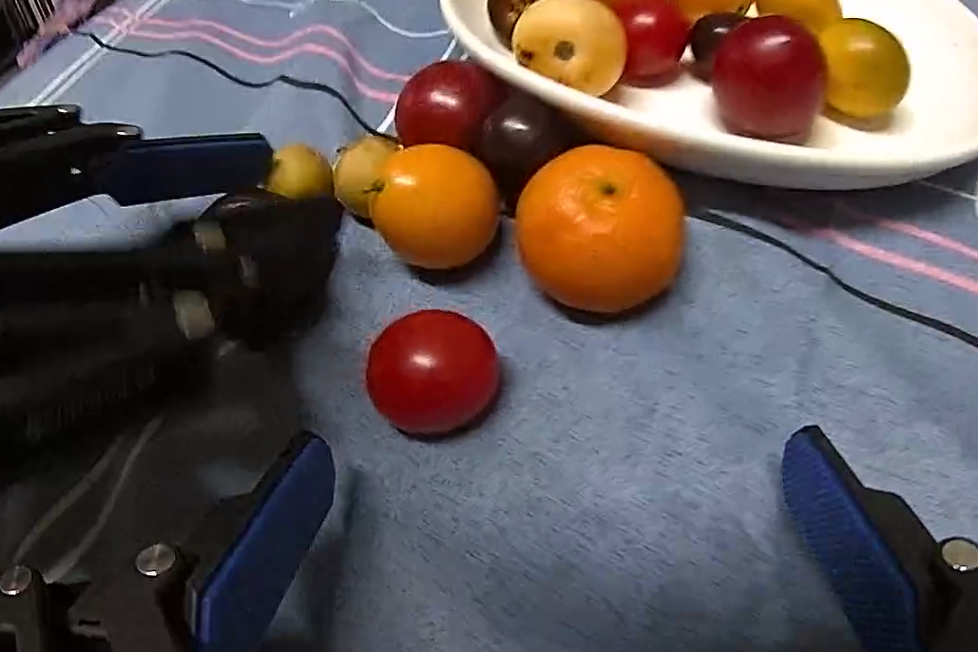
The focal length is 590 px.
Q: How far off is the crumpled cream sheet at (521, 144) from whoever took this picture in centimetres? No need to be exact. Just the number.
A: no crumpled cream sheet in view
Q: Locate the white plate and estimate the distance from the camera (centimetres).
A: (969, 72), 20 cm
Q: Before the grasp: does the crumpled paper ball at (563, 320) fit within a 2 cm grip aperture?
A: not in this picture
